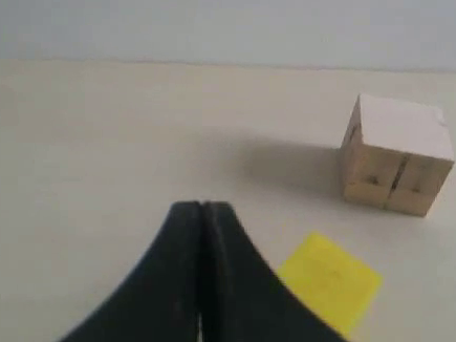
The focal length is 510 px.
Query: Which direction, left or right, aligns the end effector with the small wood cube?
Result: right
Query: Along the gripper's forward direction, how far do the fingertips have left to the small wood cube, in cm?
Result: 31.2
